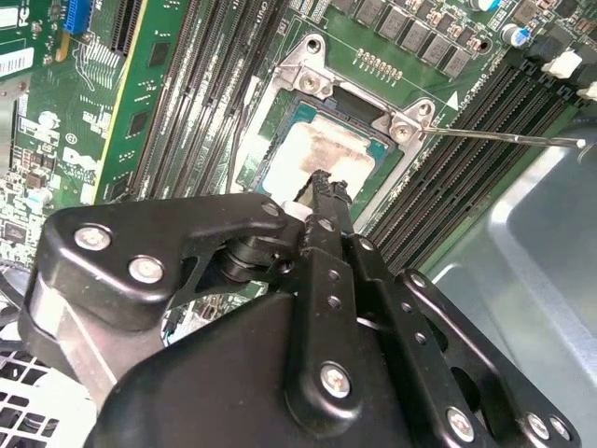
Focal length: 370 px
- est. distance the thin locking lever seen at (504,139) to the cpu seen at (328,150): 2.8 inches
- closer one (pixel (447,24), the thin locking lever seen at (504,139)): The thin locking lever seen at (504,139)
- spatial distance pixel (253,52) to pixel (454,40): 3.2 inches
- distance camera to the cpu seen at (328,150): 6.6 inches
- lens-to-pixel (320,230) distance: 4.6 inches
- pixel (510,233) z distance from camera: 7.0 inches
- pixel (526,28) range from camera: 5.7 inches
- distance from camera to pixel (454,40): 5.8 inches
